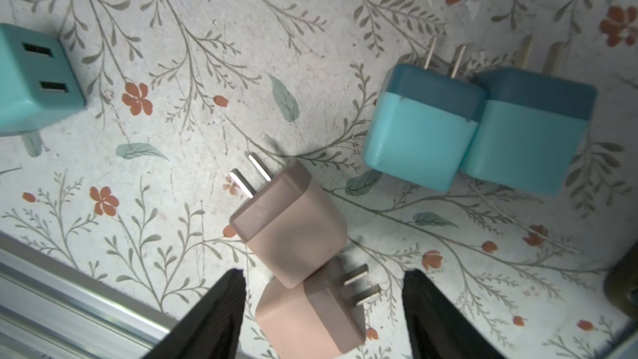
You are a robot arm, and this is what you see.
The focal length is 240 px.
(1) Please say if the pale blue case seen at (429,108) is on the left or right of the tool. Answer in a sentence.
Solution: To grasp the pale blue case seen at (429,108), the jaws have to slide right.
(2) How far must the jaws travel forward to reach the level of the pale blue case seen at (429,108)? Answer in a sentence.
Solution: The gripper's remaining advance to be level with the pale blue case seen at (429,108) is 3.3 centimetres.
